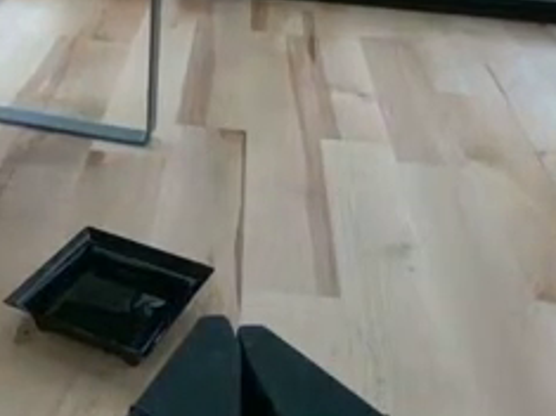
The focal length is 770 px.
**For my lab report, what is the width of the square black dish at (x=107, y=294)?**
6.2cm

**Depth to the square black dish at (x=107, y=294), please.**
32.1cm

